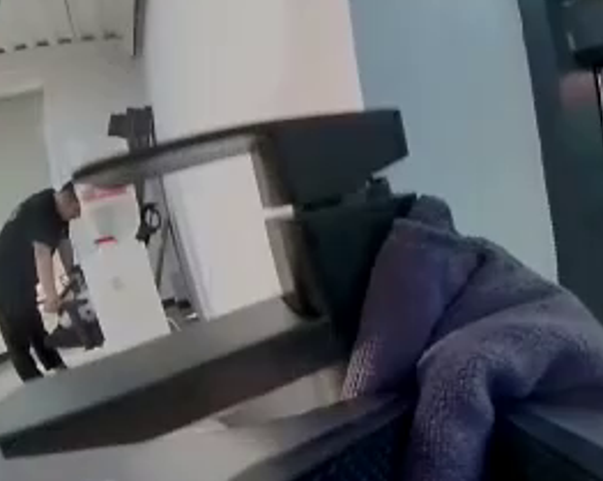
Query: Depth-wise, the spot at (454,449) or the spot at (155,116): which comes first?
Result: spot at (454,449)
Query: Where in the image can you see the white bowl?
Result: not in frame
